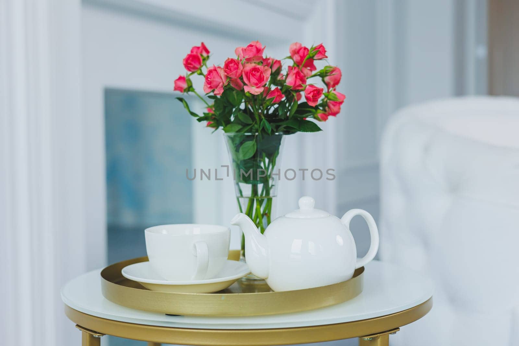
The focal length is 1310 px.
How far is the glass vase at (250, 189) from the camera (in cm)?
164.7
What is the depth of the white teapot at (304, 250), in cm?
153.0
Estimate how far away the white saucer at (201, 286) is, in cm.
153.9
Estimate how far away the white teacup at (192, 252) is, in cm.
153.9
